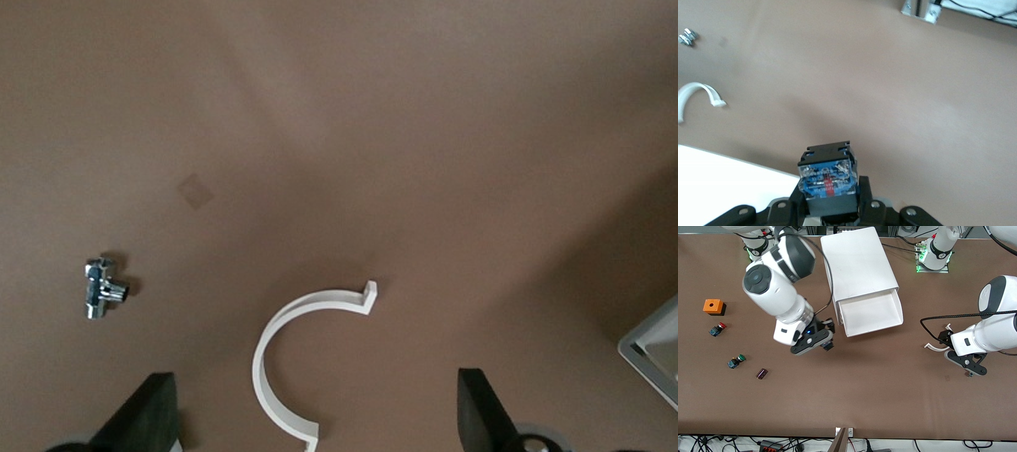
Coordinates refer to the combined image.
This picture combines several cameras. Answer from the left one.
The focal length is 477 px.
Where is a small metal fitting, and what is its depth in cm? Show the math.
Pixel: (103, 287)
Endpoints: (87, 288), (129, 287)
Apparent size = sqrt((129 - 87)^2 + (288 - 287)^2) = 42 px
Actual size: about 3.8 cm
Distance from the camera = focal length * actual size / apparent size = 477 * 3.8 / 42 = 43.2 cm
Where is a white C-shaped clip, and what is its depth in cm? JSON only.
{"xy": [259, 370], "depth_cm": 47.5}
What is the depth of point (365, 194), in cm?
45.4
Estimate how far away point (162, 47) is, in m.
0.42
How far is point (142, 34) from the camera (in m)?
0.42
